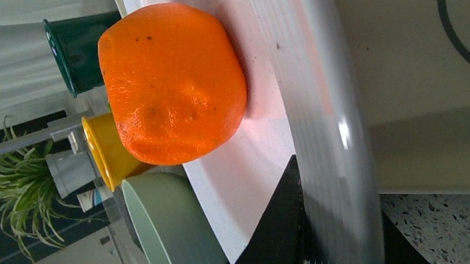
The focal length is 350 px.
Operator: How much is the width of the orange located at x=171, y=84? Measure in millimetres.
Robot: About 55 millimetres.
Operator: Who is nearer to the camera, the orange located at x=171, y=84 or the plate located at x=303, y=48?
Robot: The plate.
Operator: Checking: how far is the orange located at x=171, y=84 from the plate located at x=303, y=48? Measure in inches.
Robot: About 3.4 inches.
